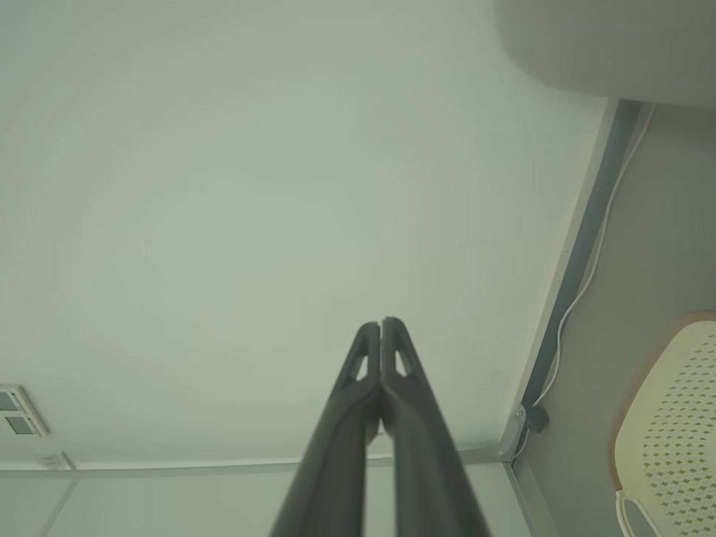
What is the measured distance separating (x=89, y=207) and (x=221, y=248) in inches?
9.31

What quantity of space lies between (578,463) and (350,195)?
0.780 meters

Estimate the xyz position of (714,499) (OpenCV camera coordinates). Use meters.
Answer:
(0.471, 0.303, 0.420)

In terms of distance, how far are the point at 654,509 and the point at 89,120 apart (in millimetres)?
1015

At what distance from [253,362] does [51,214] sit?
47.9cm

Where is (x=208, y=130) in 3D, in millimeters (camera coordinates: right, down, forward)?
(-253, -232, 645)

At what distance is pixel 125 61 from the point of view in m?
0.594

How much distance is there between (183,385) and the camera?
2.905ft

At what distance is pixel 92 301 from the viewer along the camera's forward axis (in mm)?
775

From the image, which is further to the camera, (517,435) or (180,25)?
(517,435)

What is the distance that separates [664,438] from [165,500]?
1123 mm

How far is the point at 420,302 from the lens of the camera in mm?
815

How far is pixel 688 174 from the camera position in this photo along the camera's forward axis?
543 mm

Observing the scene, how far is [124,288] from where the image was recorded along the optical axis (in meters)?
0.766

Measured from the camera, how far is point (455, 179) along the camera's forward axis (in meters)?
0.702

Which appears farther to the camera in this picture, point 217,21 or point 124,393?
point 124,393

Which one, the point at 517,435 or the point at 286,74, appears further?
the point at 517,435

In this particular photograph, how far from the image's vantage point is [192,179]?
0.678 metres

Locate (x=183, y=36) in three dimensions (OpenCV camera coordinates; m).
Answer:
(-0.266, -0.351, 0.585)

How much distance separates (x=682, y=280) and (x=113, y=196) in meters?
0.969

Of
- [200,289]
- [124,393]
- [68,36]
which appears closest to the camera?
[68,36]

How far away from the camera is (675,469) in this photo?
454 mm

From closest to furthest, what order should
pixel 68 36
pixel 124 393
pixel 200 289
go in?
pixel 68 36, pixel 200 289, pixel 124 393
